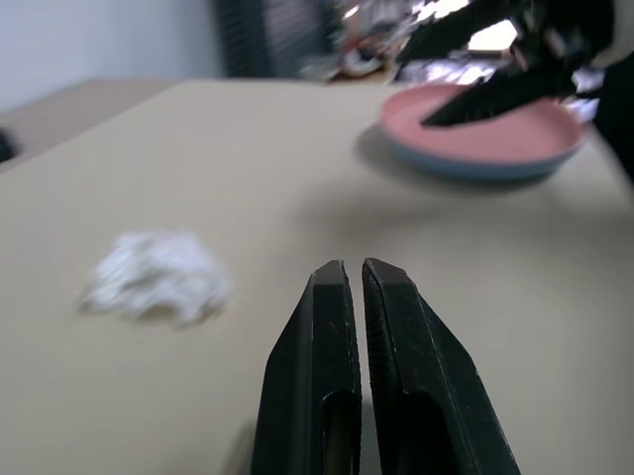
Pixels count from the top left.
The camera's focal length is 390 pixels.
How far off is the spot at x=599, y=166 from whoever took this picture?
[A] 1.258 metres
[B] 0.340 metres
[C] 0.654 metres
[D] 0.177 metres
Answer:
B
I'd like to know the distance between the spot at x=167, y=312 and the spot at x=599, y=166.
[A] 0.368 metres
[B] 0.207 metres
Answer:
A
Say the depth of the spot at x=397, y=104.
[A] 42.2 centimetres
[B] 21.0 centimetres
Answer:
A
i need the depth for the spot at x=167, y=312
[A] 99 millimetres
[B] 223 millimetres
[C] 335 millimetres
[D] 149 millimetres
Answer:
B
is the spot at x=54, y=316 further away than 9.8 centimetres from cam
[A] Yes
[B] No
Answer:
A
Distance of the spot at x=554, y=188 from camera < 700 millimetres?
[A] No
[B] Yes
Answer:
B
